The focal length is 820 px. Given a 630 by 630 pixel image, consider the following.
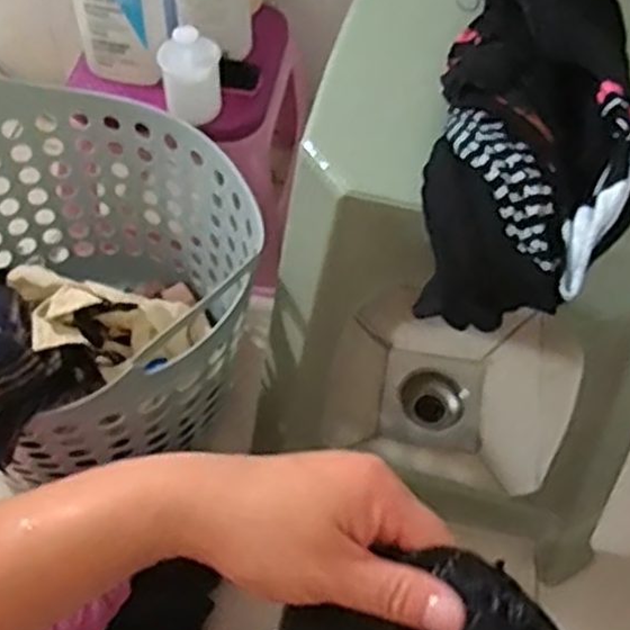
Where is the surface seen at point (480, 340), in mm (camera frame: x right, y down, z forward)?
(217, 32, 1094)

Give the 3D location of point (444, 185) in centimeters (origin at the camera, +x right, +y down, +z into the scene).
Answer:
(8.0, -8.0, 50.6)

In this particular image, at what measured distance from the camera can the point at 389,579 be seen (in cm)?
33.6

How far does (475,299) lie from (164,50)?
0.52m

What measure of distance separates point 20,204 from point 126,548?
2.444 ft

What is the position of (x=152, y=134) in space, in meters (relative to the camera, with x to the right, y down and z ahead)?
(-0.180, -0.200, 0.895)

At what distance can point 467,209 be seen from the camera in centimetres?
49.0

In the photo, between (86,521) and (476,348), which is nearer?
(86,521)

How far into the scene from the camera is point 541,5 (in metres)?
0.56

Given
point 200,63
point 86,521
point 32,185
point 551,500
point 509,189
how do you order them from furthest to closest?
point 32,185
point 200,63
point 551,500
point 509,189
point 86,521

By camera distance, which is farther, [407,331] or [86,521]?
[407,331]

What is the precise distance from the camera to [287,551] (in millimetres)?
332

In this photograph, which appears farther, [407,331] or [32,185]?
[407,331]

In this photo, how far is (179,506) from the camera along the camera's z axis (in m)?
0.33

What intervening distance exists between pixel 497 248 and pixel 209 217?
0.53 m

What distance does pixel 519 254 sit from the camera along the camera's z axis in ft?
1.59

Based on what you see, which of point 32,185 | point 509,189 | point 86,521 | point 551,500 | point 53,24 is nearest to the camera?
point 86,521

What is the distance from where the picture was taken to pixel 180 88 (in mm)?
879

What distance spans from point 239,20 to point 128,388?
49.5 centimetres

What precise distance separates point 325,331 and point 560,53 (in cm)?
28.8

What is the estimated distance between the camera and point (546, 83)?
0.55 m

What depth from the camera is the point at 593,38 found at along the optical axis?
1.905 feet

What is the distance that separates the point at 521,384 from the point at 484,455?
0.11 meters
